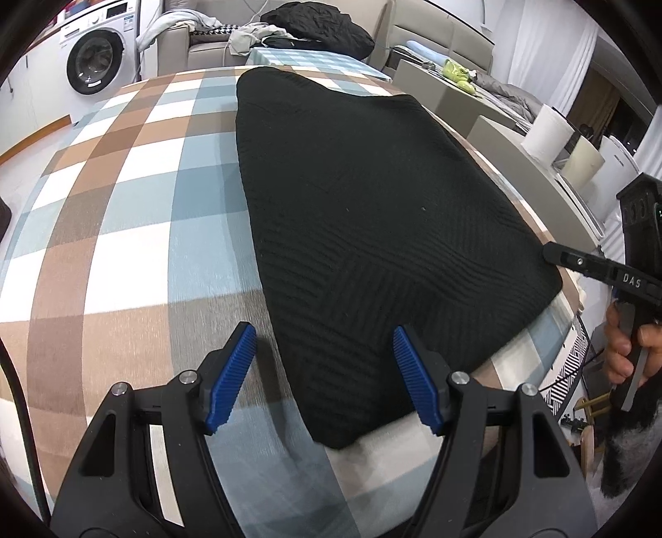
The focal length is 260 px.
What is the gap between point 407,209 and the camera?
0.652ft

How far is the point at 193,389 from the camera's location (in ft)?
0.216

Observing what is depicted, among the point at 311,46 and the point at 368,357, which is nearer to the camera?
the point at 368,357

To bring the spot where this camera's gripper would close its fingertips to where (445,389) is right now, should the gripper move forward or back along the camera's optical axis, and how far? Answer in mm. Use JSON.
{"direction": "back", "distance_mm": 64}

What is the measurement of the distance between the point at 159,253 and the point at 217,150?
5.54 inches

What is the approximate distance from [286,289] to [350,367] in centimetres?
5.4

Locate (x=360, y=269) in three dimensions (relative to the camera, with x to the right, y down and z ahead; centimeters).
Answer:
(2.2, 0.4, 15.1)

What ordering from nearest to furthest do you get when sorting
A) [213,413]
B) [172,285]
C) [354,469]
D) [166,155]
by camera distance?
[213,413]
[354,469]
[172,285]
[166,155]

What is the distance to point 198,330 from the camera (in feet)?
0.451

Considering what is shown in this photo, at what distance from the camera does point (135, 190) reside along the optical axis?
7.33 inches

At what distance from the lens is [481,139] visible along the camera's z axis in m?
0.477

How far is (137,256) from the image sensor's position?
6.00 inches

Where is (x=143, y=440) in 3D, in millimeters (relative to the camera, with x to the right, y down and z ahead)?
(-60, 60, 52)

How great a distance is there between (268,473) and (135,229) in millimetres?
199

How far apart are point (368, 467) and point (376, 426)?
0.029 metres

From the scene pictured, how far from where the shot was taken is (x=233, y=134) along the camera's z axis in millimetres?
264

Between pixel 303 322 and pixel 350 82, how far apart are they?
1.998 ft

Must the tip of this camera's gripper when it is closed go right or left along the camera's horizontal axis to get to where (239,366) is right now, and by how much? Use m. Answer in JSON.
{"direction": "left", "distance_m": 0.034}

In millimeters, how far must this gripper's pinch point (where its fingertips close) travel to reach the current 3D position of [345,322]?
12

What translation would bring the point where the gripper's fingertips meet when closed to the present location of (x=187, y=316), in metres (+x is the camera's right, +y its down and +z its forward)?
(-0.085, 0.000, 0.010)

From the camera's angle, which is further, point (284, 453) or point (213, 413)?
point (284, 453)

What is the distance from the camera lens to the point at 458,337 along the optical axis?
0.456ft

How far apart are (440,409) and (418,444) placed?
0.093m

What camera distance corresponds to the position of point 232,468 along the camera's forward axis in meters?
0.095

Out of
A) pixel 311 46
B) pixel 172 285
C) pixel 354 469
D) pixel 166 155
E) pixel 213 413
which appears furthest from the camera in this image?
pixel 311 46

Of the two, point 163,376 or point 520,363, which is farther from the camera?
point 520,363

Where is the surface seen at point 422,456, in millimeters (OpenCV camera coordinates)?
(62, 121, 114)
